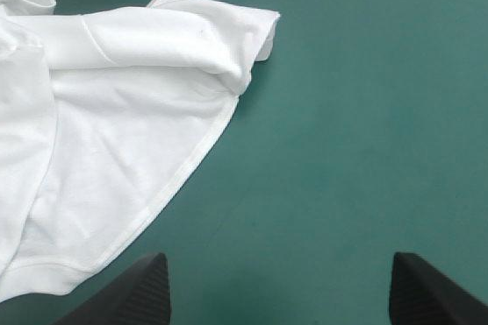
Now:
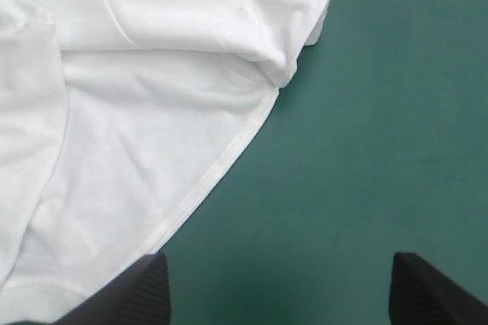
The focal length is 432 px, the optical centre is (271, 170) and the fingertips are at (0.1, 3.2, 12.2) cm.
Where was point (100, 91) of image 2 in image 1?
[85, 102]
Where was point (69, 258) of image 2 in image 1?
[65, 241]
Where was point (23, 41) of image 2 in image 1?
[16, 62]
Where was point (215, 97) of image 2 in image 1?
[184, 105]
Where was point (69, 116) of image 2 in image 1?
[59, 125]
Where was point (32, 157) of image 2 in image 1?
[28, 159]
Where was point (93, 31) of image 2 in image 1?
[76, 52]
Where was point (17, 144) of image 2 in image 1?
[14, 148]
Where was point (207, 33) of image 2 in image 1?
[174, 52]
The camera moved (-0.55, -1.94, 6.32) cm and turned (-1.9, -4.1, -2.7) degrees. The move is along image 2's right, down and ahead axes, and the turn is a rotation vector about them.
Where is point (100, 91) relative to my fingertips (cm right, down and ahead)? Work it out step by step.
Match in image 1: (85, 102)
Lens distortion: small
Without the rotation = (85, 102) rotated by (1.9, 4.1, 2.7) degrees = (123, 81)
Disparity in x = 123 - 100 = 23 px
Pixels from centre = 123 - 271 = -148 px
Depth = (focal length * move right - pixels from centre * move ahead) / disparity = (432 * (-0.55) - (-148) * 6.32) / 23 = (-237.6 - (-935.36)) / 23 = 697.76 / 23 = 30.3 cm
Right of the camera = (x - centre x) * depth / focal length = (100 - 271) * 30.3 / 432 = -12.0 cm
Down from the camera = (y - centre y) * depth / focal length = (91 - 170) * 30.3 / 432 = -5.5 cm
Offset = (right, down, depth) - fingertips = (-12.0, -5.5, 30.3) - (0.1, 3.2, 12.2) = (-12.1, -8.7, 18.1) cm
Is that point where the fingertips would close? no
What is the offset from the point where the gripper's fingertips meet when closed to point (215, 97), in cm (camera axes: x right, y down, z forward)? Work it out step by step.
Match in image 1: (184, 105)
Lens distortion: small
Without the rotation = (184, 105) rotated by (1.9, 4.1, 2.7) degrees = (219, 88)
Disparity in y = 88 - 97 = -9 px, too small to triangulate
Estimated depth: about 30.8 cm
Right of the camera = (x - centre x) * depth / focal length = (215 - 271) * 30.8 / 432 = -4.0 cm
Down from the camera = (y - centre y) * depth / focal length = (97 - 170) * 30.8 / 432 = -5.2 cm
Offset = (right, down, depth) - fingertips = (-4.0, -5.2, 30.8) - (0.1, 3.2, 12.2) = (-4.1, -8.4, 18.6) cm
Is that point where the fingertips would close? no
